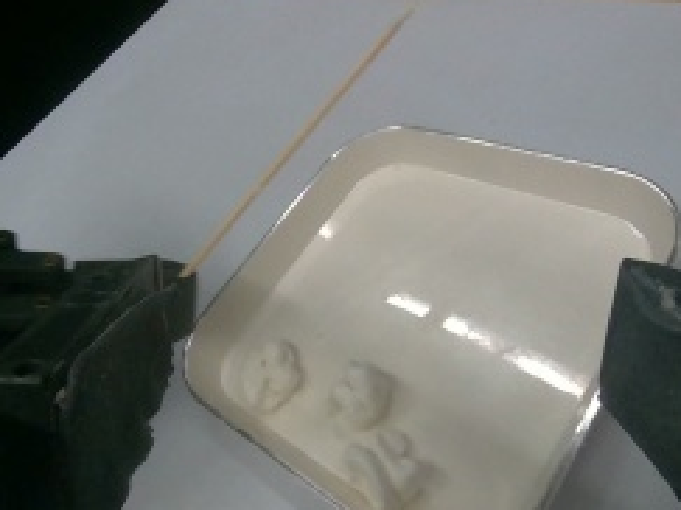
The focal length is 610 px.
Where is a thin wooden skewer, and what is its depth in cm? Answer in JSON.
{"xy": [388, 35], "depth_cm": 36.2}
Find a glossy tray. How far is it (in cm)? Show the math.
Position in the image: (393, 354)
Edges: (320, 491), (544, 155)
Apparent span = sqrt((544 - 320)**2 + (491 - 155)**2) = 404 px
True span ~ 15.0 cm
Depth = focal length * true span / apparent span = 610 * 15.0 / 404 = 22.6 cm
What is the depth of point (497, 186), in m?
0.256
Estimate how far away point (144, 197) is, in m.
0.359
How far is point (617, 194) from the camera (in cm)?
22.0
